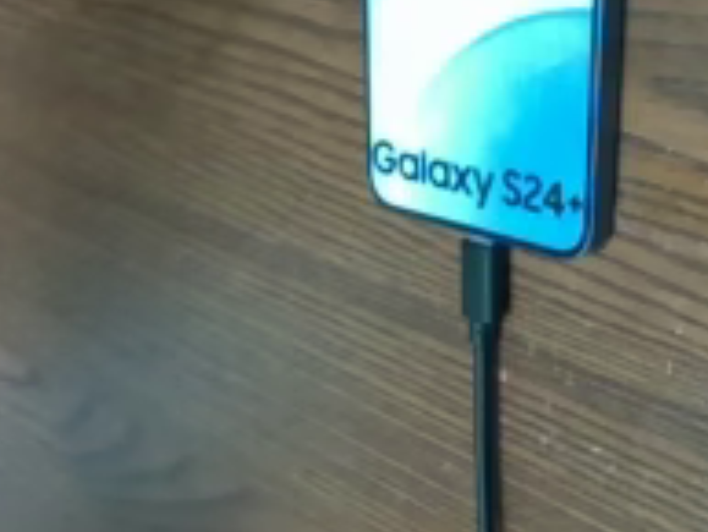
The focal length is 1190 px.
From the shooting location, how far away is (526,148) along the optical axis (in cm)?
27.6

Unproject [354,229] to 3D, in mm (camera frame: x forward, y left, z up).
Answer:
(341, -2, 10)

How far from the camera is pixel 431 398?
1.089 ft

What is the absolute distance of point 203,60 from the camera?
1.228 ft

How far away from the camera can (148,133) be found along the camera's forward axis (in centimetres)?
40.5

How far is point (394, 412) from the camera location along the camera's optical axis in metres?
0.345

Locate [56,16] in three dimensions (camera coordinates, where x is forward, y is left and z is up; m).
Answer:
(0.429, 0.093, 0.081)

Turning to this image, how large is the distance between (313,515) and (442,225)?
120 mm

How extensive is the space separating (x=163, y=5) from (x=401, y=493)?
0.534 feet

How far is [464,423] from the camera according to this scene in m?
0.324

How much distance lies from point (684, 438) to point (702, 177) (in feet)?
0.204

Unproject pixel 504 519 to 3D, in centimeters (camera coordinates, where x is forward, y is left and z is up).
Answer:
(32.0, -4.1, -6.8)

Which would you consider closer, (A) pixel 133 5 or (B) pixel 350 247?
(B) pixel 350 247

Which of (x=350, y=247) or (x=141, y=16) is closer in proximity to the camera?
(x=350, y=247)

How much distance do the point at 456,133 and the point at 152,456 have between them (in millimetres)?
209

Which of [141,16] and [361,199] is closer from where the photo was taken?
[361,199]

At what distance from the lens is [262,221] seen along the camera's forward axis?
1.215 feet

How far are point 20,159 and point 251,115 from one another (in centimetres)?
14.0

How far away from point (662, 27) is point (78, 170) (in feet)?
0.817

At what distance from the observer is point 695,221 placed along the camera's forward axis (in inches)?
9.98

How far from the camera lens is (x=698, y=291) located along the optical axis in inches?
10.09
